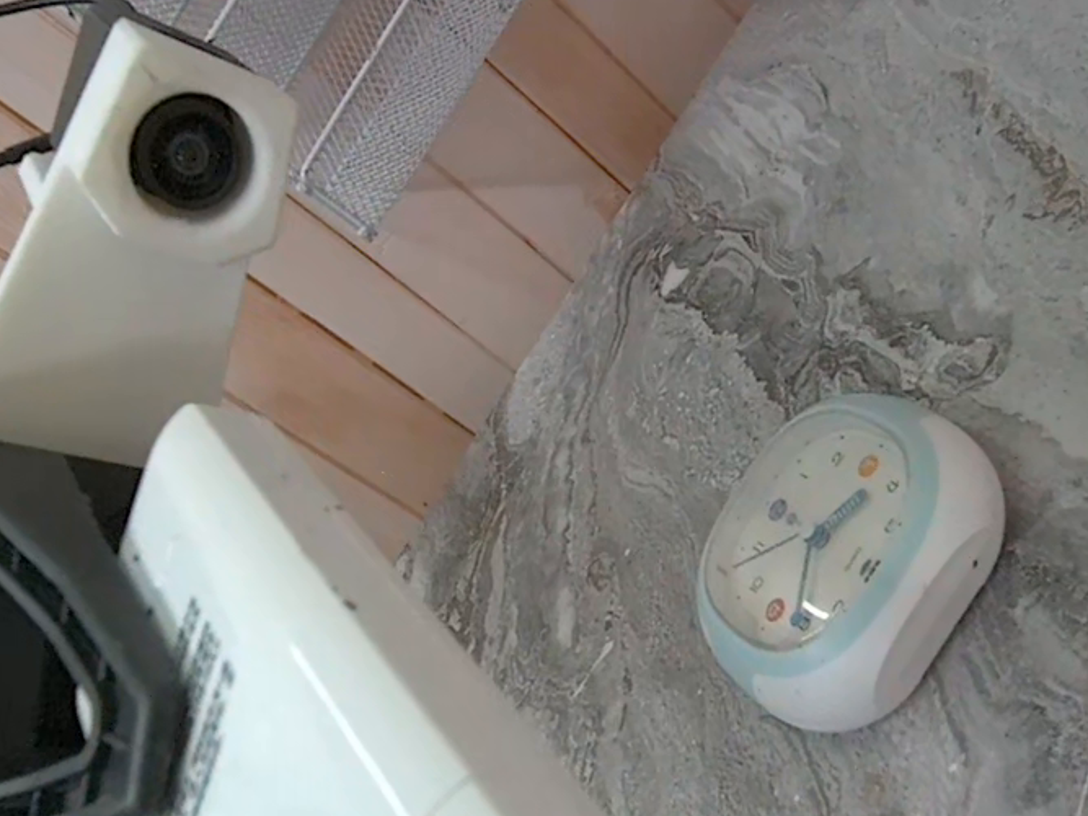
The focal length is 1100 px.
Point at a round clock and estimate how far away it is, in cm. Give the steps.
Pixel: (852, 549)
Edge pixels: (752, 696), (937, 416)
Span in the image = √((937 - 752)² + (696 - 416)²) = 336 px
True span ≈ 10.1 cm
Distance = focal length × true span / span in the image = 1100 × 10.1 / 336 = 33.1 cm
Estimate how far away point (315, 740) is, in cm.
10.7
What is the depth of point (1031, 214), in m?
0.399
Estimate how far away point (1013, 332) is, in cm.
38.0
